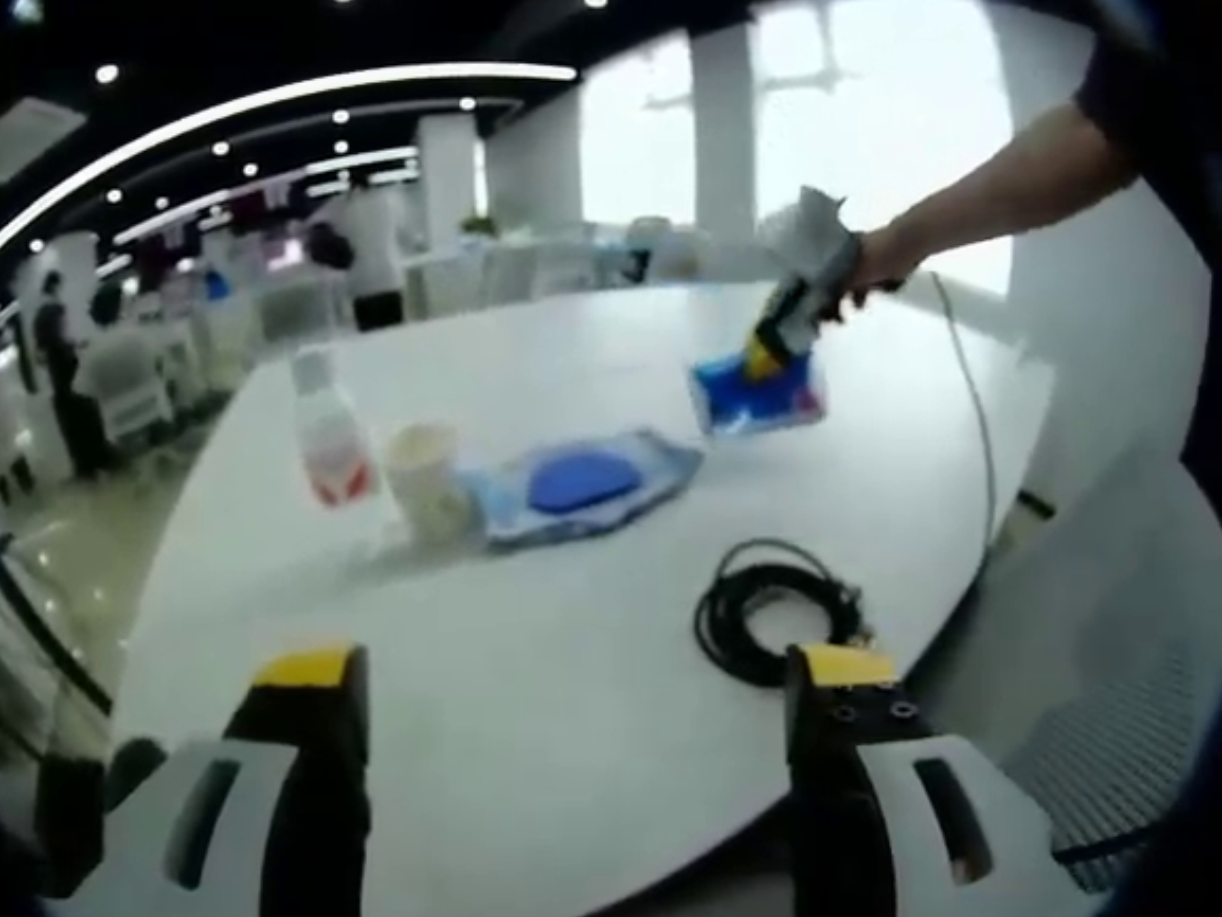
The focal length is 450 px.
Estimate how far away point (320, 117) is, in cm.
330.8
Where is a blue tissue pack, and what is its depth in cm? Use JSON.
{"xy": [733, 405], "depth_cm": 41.5}
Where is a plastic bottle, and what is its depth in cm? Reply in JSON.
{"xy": [333, 443], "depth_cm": 28.7}
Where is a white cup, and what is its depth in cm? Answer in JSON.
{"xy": [428, 490], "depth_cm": 33.0}
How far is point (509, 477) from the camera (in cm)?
41.9
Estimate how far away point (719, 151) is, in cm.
254.4
